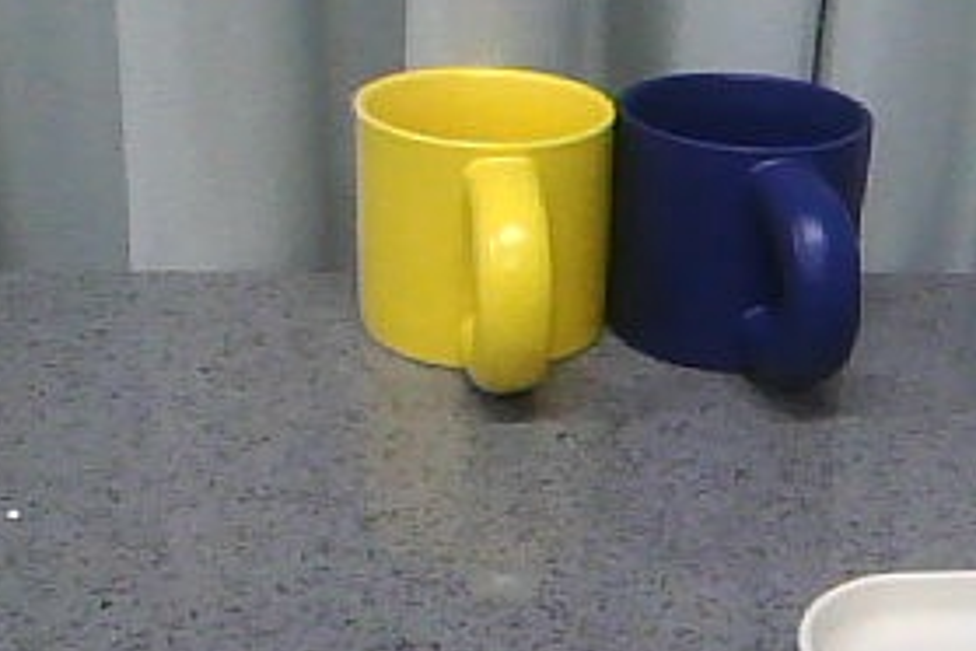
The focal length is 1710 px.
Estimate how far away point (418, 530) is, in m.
0.488
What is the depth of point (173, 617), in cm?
44.3
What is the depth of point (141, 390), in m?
0.558
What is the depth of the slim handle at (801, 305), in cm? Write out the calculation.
Real span ≈ 7.1 cm
Endpoints: (801, 166), (801, 386)
Apparent span = 386 − 166 = 220 px
Distance from the camera = focal length × real span ÷ apparent span = 1710 × 7.1 ÷ 220 = 55.2 cm
